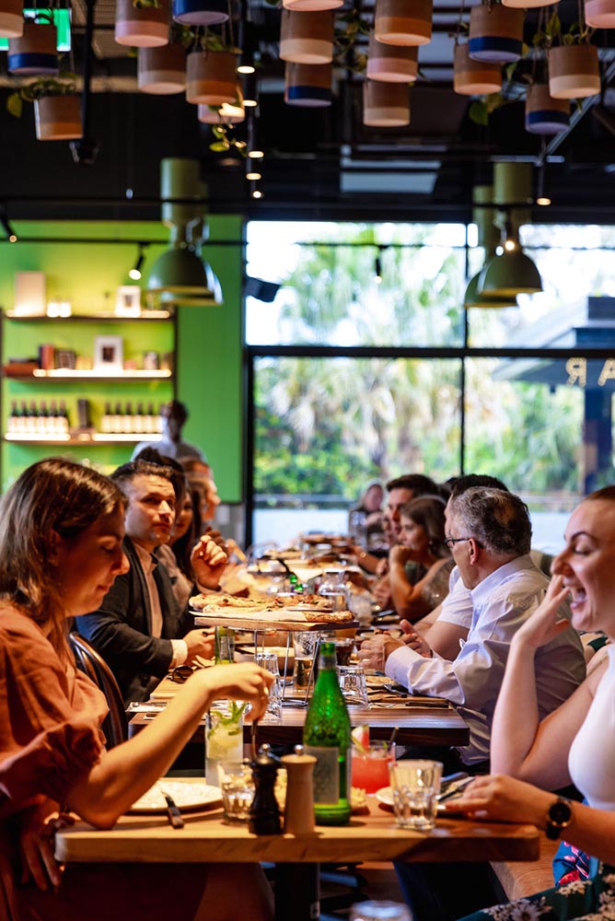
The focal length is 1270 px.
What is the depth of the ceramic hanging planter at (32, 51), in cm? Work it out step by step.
Opposite edges: (29, 19), (29, 76)
True size across the line of sight ≈ 23.2 cm
Apparent size = 76 − 19 = 57 px
Distance = focal length × true size ÷ apparent size = 1270 × 23.2 ÷ 57 = 516.9 cm
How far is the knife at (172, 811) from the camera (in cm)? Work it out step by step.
Opposite edges: (167, 793), (178, 829)
True size across the line of sight ≈ 6.7 cm
Apparent size = √((178 − 167)² + (829 − 793)²) = 38 px
Distance = focal length × true size ÷ apparent size = 1270 × 6.7 ÷ 38 = 223.9 cm
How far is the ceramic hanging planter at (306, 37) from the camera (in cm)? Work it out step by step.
Opposite edges: (306, 12), (306, 64)
True size across the line of sight ≈ 20.1 cm
Apparent size = 64 − 12 = 52 px
Distance = focal length × true size ÷ apparent size = 1270 × 20.1 ÷ 52 = 490.9 cm
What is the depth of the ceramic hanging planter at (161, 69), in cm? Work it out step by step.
Opposite edges: (169, 43), (169, 95)
True size across the line of sight ≈ 21.4 cm
Apparent size = 95 − 43 = 52 px
Distance = focal length × true size ÷ apparent size = 1270 × 21.4 ÷ 52 = 522.7 cm
